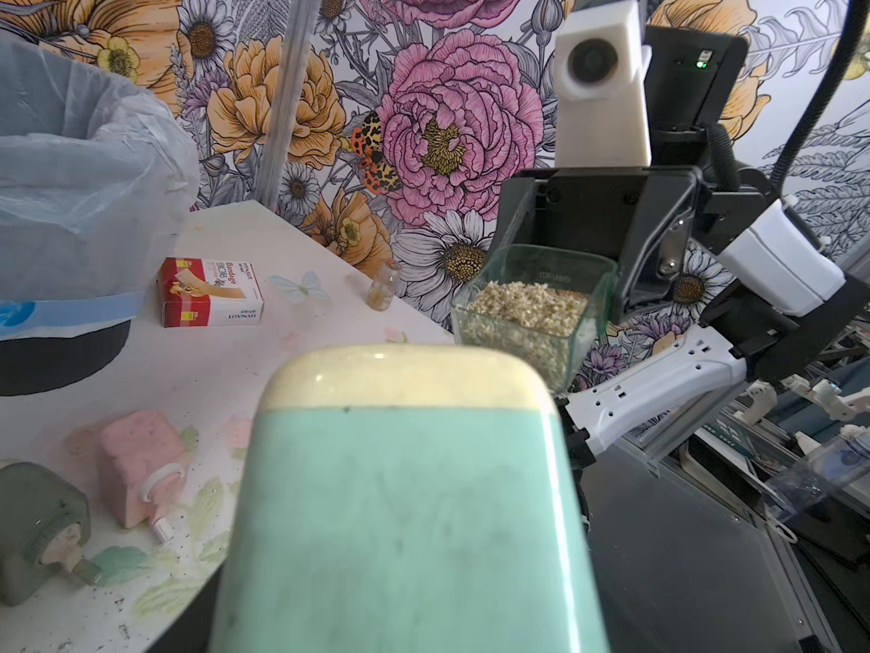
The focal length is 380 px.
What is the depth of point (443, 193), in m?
0.788
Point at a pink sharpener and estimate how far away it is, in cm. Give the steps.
Location: (144, 452)
Edges: (98, 465), (184, 481)
Apparent size = √((184 − 98)² + (481 − 465)²) = 87 px
Physical size ≈ 7.4 cm
Depth = focal length × physical size / apparent size = 380 × 7.4 / 87 = 32.3 cm
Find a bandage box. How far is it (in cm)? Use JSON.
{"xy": [207, 291], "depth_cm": 56.3}
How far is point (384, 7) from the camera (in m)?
0.710
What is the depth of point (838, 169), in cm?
54.1
